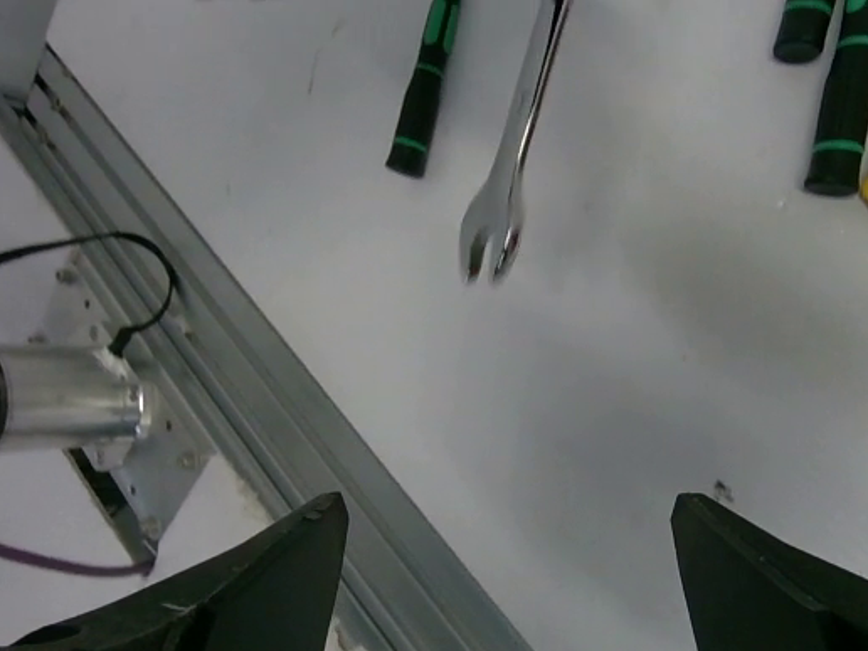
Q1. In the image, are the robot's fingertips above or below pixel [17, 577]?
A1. Above

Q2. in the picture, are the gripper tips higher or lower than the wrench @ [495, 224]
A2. Lower

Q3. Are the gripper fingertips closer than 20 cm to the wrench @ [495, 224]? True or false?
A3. True

